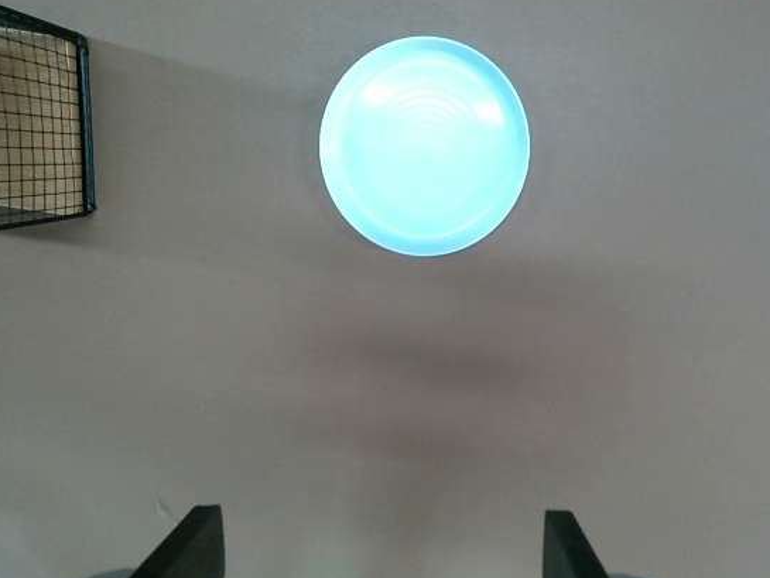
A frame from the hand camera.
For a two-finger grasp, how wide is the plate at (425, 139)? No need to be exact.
0.19 m
